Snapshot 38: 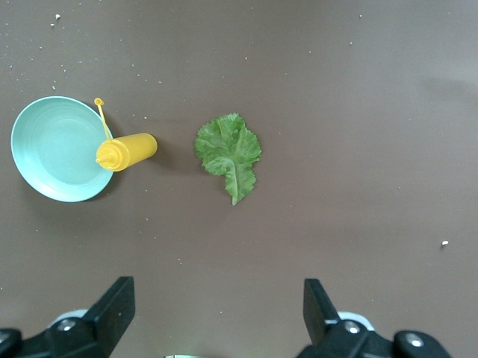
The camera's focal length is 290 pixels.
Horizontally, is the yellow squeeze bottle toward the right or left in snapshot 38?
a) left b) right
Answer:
a)
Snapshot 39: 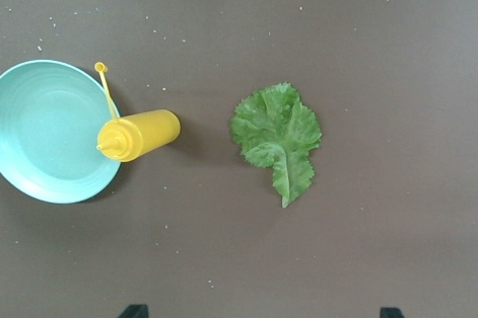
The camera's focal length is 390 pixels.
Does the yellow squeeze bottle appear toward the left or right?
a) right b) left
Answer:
b)
